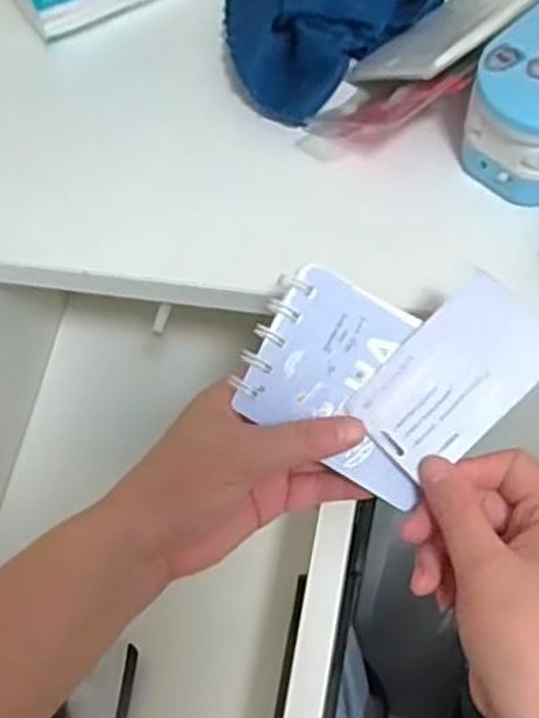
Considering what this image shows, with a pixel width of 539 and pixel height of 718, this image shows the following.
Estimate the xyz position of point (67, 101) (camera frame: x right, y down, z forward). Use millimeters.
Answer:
(-126, -152, 533)

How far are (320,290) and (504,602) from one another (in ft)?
0.51

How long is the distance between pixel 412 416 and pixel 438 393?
15 mm

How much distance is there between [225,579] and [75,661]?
0.519 ft

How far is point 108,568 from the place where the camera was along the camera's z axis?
1.063 feet

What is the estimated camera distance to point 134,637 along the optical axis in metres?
0.44

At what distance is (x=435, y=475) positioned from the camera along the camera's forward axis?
1.112 ft

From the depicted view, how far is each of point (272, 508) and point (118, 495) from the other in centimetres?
8.4

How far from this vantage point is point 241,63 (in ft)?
1.60

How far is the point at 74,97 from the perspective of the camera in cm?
53.5

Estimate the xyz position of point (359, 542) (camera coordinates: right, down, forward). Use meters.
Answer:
(0.057, 0.118, 0.481)

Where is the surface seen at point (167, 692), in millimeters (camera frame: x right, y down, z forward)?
(-61, 200, 435)

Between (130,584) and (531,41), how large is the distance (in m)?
0.33

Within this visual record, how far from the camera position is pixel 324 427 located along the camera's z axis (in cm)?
34.4

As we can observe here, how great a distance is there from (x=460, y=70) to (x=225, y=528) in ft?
0.88

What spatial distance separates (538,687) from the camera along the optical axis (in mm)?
286

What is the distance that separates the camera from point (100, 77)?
0.54 m

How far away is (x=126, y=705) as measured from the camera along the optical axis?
427 millimetres
